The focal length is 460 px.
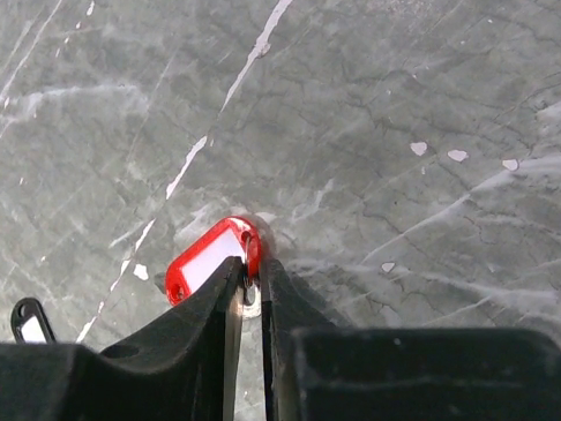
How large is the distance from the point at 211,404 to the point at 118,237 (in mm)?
141

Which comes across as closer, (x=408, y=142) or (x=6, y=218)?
(x=408, y=142)

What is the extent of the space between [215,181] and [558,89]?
0.362 feet

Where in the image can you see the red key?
(209, 262)

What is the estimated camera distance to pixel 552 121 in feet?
0.37

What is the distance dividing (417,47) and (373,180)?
40 millimetres

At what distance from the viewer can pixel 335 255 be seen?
143mm

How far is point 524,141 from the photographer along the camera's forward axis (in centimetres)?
11.6

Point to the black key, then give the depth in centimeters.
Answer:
(30, 321), 22.6 centimeters

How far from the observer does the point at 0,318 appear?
247 millimetres

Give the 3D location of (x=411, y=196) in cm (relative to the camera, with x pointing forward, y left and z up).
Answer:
(13.1, -3.7, 0.4)

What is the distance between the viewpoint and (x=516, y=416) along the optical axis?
30mm

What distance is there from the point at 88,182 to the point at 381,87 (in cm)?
14.3

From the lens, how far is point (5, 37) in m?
0.26

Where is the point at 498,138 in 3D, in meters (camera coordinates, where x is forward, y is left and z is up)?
(0.120, -0.057, 0.019)

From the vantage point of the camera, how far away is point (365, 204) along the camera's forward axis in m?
0.14

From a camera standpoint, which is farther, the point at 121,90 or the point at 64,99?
the point at 64,99

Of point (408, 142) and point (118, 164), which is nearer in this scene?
point (408, 142)

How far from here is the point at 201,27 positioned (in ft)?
0.58
